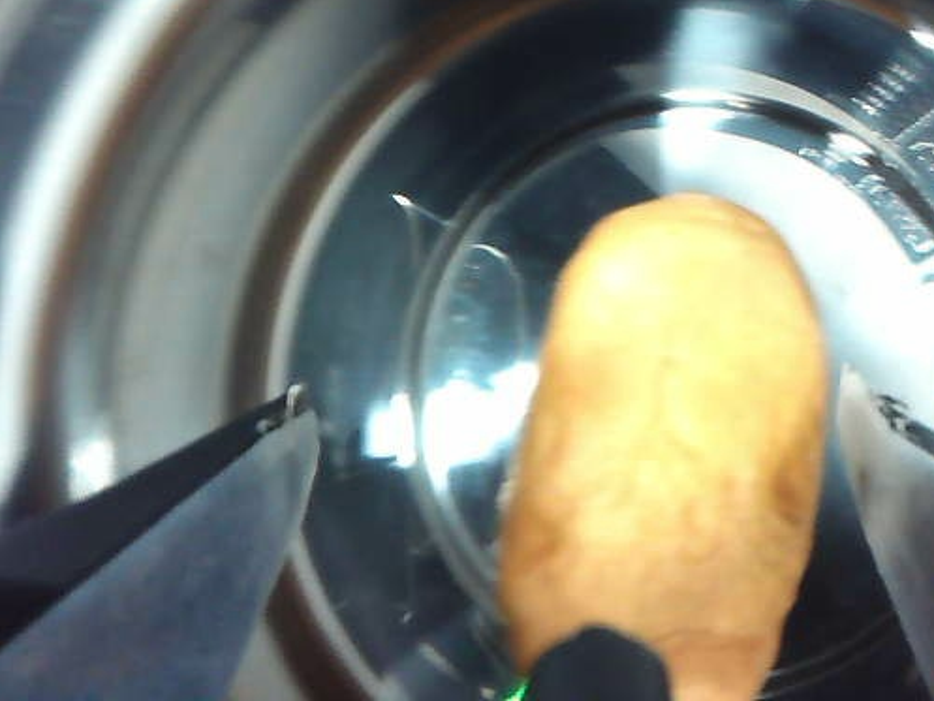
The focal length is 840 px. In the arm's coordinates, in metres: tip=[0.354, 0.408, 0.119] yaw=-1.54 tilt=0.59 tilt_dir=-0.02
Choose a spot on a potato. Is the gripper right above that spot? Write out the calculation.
Potato: at (664, 429)
Where the gripper would land: (583, 410)
Gap right in the picture ≈ 0.011 m
Gap up in the picture ≈ -0.002 m
Picture right, in the arm's axes = (cos(yaw), sin(yaw)) = (cos(-1.54), sin(-1.54)) = (0.031, -1.000)
Picture up, in the arm's axes = (-sin(yaw), cos(yaw)) = (1.000, 0.031)
Move = gap right * picture right + gap up * picture up = 0.011 * (0.031, -1.000) + (-0.002) * (1.000, 0.031) = (-0.002, -0.011) m
New position = tip + move = (0.354, 0.408) + (-0.002, -0.011) = (0.352, 0.397) m
Distance to move = sqrt((-0.002)^2 + (-0.011)^2) = 0.011 m
Lined up (within 0.02 m)? 0.011 < 0.02, so yes
